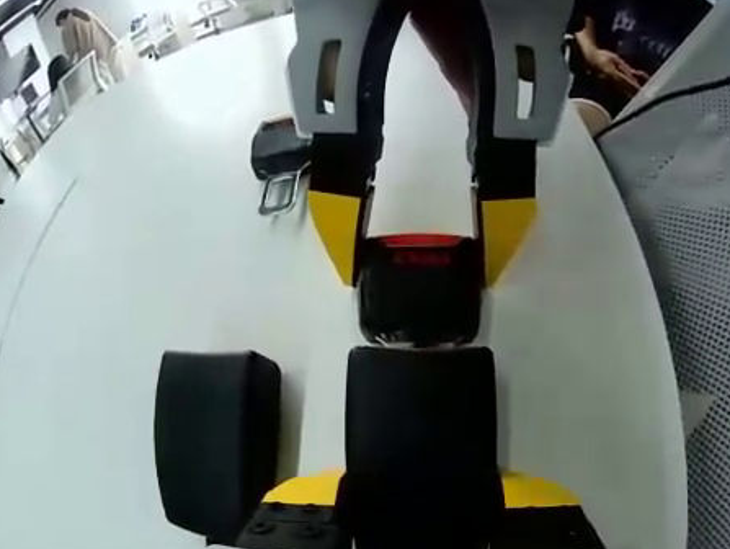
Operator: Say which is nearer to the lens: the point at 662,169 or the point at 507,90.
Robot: the point at 507,90
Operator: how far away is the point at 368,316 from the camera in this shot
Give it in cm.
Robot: 13.3 centimeters
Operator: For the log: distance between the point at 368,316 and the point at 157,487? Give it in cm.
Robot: 13.0 centimeters
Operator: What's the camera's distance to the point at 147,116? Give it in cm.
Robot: 32.3 centimeters
